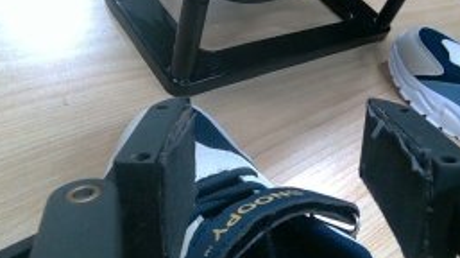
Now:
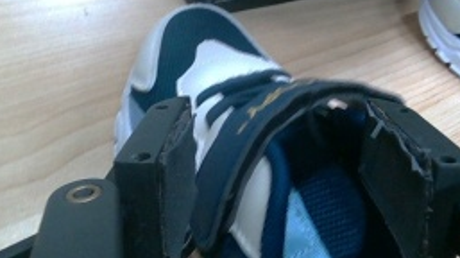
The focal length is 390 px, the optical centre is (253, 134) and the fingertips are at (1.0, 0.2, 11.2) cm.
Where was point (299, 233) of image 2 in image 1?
out of view
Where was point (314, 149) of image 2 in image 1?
[282, 252]
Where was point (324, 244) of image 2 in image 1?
out of view
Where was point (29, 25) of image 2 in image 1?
[10, 120]
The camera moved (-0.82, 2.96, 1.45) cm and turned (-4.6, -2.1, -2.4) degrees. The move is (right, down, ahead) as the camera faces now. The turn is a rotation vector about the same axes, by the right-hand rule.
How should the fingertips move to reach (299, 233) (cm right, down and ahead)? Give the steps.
In image 1: out of view, so can't triangulate
Depth by eye ~ 13.5 cm
Right of the camera = (x - centre x) * depth / focal length = (299 - 253) * 13.5 / 390 = 1.6 cm
Down from the camera = (y - centre y) * depth / focal length = (233 - 134) * 13.5 / 390 = 3.4 cm
From the fingertips = (right, down, depth) - fingertips = (1.6, 3.4, 13.5) - (1.0, 0.2, 11.2) = (0.6, 3.2, 2.3) cm
Is that point where the fingertips would close? no
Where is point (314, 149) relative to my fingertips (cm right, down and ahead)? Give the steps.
In image 1: (282, 252)
Lens distortion: small
With the camera's turn undone = (282, 252) rotated by (4.6, 2.1, 2.4) degrees = (291, 220)
Disparity in y = 220 - 149 = 71 px
Pixels from centre = 220 - 134 = 86 px
Depth = (focal length * move down - pixels from centre * move ahead) / disparity = (390 * 2.96 - 86 * 1.45) / 71 = (1154.4 - 124.7) / 71 = 1029.7 / 71 = 14.5 cm
Right of the camera = (x - centre x) * depth / focal length = (314 - 253) * 14.5 / 390 = 2.3 cm
Down from the camera = (y - centre y) * depth / focal length = (149 - 134) * 14.5 / 390 = 0.6 cm
From the fingertips = (right, down, depth) - fingertips = (2.3, 0.6, 14.5) - (1.0, 0.2, 11.2) = (1.3, 0.4, 3.3) cm
Is that point where the fingertips would close? no
